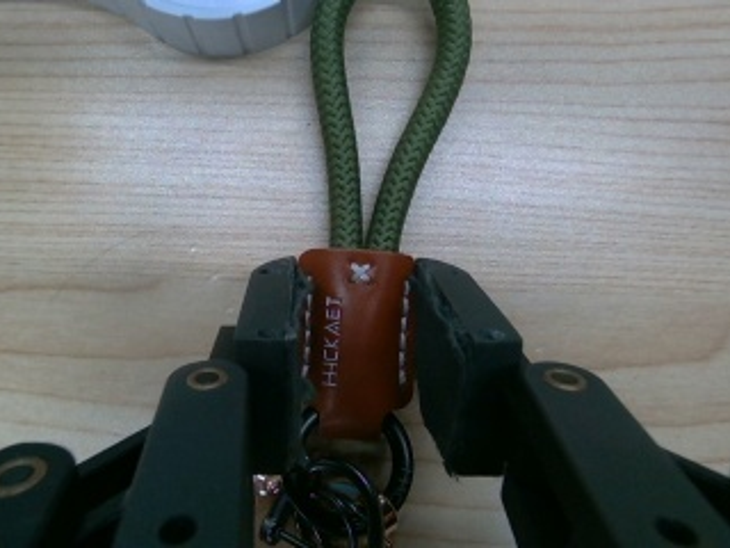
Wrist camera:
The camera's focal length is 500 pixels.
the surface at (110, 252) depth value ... 10.6 centimeters
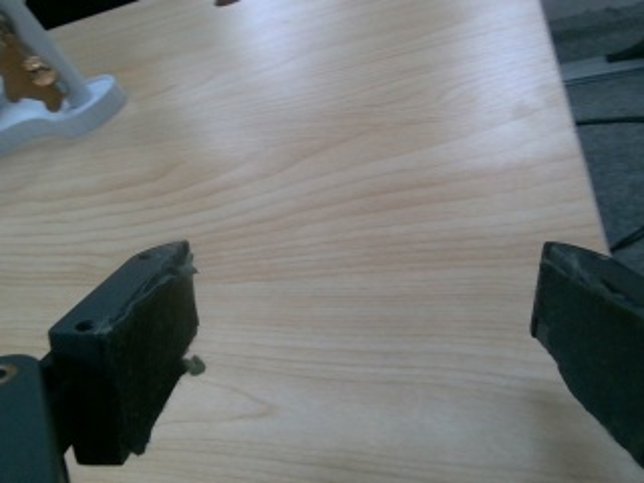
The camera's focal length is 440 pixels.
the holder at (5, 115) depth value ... 37.4 centimeters
